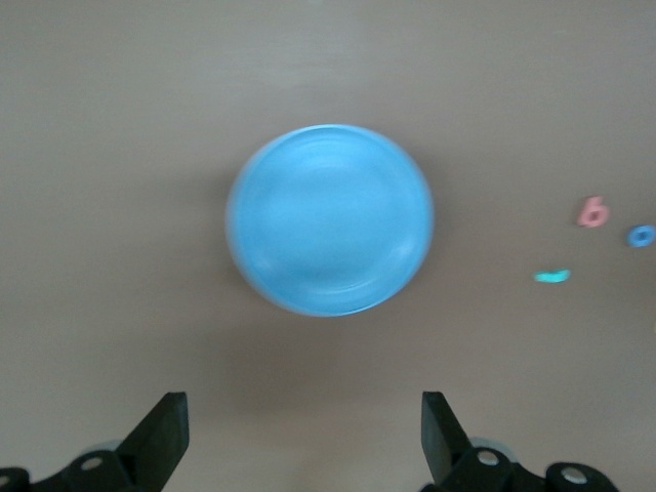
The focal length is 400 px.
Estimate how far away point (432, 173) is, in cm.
41.1
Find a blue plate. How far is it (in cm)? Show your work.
Pixel: (329, 228)
Opposite edges: (227, 219), (432, 219)
Span in the image = 432 - 227 = 205 px
Actual span ≈ 20.4 cm
Distance from the camera = focal length · actual span / span in the image = 400 · 20.4 / 205 = 39.8 cm
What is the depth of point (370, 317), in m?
0.456
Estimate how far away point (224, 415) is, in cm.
48.5
